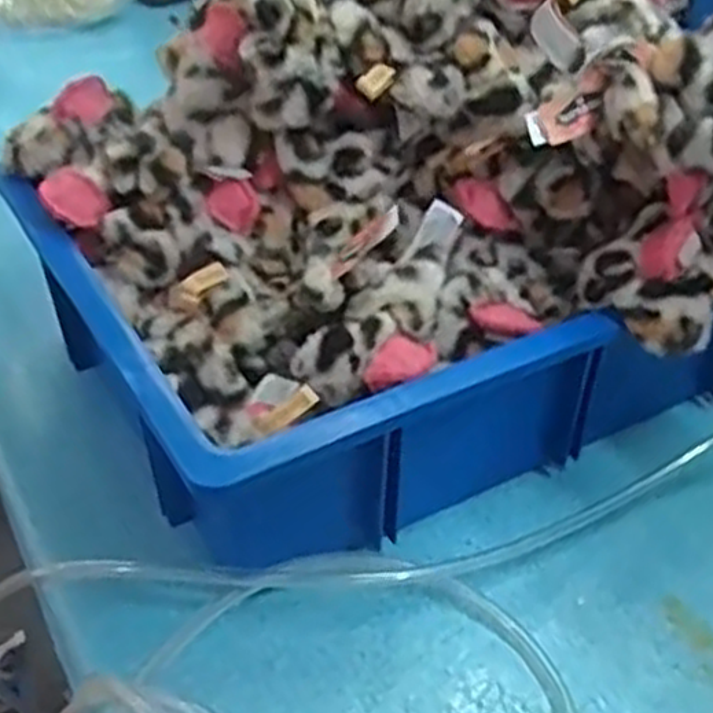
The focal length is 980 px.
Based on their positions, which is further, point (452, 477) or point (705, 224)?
point (452, 477)

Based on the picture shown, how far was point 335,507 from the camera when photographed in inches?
19.45

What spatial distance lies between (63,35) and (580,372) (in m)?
0.768

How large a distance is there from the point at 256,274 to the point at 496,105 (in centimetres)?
16.0

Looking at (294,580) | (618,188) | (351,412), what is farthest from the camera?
(618,188)

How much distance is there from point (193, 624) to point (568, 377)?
0.775 ft

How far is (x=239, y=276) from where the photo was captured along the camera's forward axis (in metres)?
0.543

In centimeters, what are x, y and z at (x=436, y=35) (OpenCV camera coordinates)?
(4.3, -16.9, 53.5)

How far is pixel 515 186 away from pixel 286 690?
0.960ft

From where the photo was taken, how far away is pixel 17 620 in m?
1.110

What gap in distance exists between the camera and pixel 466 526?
1.770ft

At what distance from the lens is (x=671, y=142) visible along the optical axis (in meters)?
0.469

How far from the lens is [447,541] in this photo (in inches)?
20.75

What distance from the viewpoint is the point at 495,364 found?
1.569 feet

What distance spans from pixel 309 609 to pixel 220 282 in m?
0.177

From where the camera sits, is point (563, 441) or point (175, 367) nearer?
point (175, 367)

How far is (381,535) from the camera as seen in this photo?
0.515 metres

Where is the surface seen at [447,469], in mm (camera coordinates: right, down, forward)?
(52, 64, 555)

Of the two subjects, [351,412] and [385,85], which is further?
[385,85]

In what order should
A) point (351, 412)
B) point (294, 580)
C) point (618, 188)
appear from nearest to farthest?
point (351, 412) < point (294, 580) < point (618, 188)

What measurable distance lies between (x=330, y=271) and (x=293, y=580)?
6.32 inches

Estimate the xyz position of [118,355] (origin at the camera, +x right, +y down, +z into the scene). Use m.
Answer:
(-0.114, 0.000, 0.487)

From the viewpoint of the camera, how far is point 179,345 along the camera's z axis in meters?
0.511
